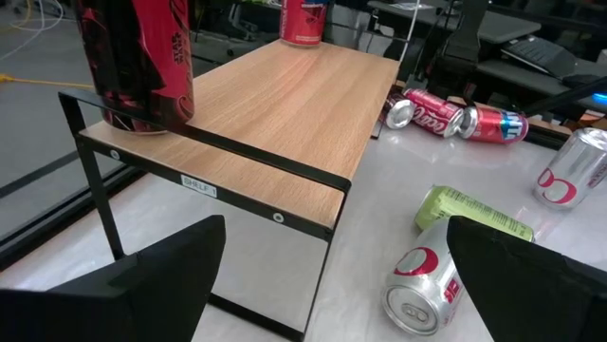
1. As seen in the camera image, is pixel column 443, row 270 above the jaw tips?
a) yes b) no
b)
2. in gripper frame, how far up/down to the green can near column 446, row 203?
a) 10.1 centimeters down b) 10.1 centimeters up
a)
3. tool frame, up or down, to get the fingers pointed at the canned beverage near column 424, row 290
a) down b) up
a)
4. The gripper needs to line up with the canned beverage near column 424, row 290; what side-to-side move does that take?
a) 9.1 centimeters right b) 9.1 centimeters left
a)
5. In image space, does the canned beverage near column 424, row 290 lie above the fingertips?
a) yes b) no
b)
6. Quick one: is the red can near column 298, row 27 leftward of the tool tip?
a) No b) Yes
b)
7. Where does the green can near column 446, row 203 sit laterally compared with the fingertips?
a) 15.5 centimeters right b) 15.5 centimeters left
a)
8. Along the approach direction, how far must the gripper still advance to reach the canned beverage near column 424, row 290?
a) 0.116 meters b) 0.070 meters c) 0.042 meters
a)
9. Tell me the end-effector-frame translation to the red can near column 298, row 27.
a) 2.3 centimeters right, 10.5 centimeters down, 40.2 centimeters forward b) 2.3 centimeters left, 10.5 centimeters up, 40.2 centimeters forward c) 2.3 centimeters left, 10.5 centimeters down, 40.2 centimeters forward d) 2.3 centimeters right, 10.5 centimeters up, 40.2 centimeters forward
b)
